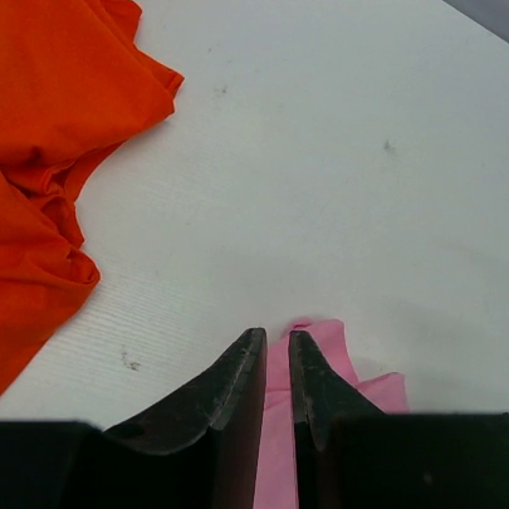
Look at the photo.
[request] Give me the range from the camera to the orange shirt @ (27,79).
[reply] Around 0.349m
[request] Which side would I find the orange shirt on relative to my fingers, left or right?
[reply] Left
